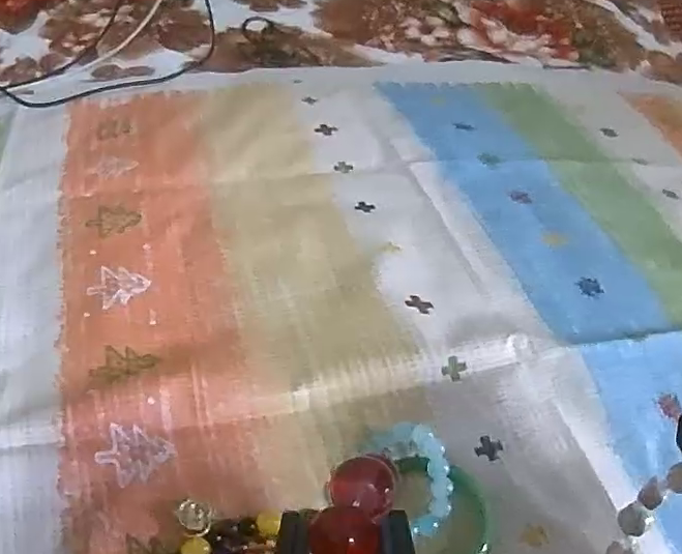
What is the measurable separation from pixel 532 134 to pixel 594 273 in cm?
21.6

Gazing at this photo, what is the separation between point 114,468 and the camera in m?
0.306

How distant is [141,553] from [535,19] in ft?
2.790

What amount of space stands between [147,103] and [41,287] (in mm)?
258

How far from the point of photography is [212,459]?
32.0cm

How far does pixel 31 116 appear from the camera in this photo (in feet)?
1.835

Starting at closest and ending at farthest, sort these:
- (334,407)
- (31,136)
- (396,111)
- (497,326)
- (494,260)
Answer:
(334,407)
(497,326)
(494,260)
(31,136)
(396,111)

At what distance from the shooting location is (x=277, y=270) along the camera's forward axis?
430 mm

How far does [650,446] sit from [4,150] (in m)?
0.565

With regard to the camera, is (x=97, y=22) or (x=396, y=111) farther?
(x=97, y=22)

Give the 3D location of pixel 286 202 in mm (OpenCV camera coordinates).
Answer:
(-42, -58, 488)

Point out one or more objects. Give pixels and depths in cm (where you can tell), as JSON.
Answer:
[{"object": "striped cloth", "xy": [226, 275], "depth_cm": 42.2}, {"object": "green bangle", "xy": [475, 525]}, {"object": "light-blue bead bracelet", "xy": [419, 469]}]

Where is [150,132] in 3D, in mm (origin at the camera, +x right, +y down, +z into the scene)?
(-169, -134, 546)

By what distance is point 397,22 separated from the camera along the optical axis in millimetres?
787

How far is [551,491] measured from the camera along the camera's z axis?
1.047 ft

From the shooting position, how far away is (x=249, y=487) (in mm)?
311

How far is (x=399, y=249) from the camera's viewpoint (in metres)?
0.457

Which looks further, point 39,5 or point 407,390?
point 39,5
